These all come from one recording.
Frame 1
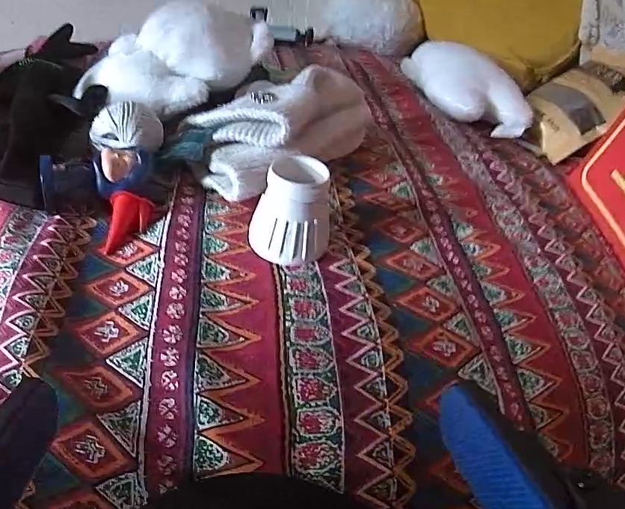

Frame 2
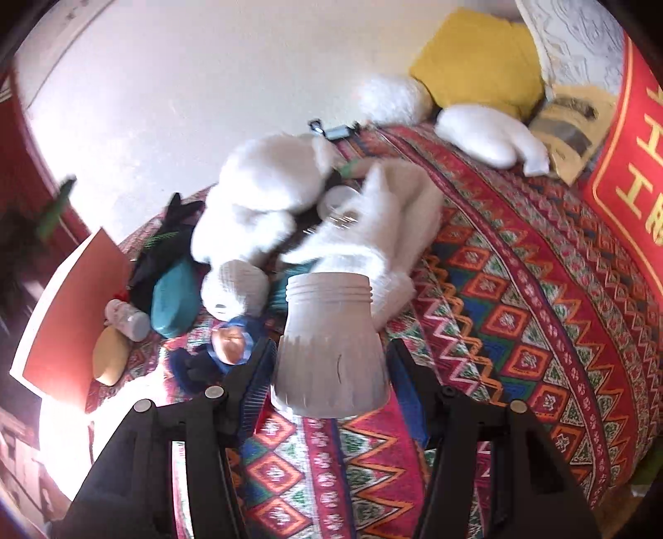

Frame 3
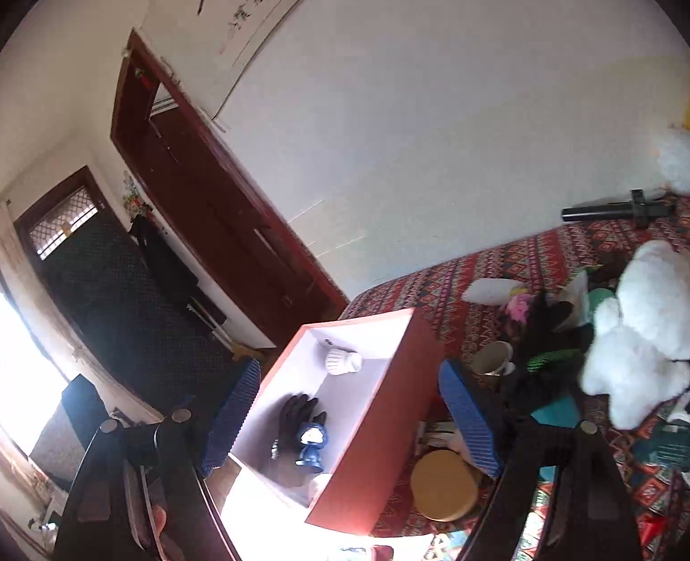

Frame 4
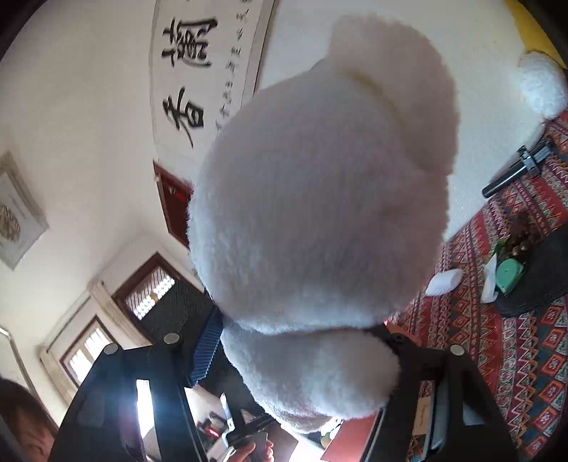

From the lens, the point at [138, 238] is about 2.541 m away.
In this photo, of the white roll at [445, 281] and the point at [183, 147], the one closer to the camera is the white roll at [445, 281].
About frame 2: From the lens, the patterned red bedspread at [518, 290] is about 0.177 m away.
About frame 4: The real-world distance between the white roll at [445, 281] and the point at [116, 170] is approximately 2.239 m.
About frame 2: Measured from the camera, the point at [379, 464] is 0.126 m away.
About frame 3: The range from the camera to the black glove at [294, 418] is 0.490 m.
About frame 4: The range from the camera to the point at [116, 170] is 1.475 m.
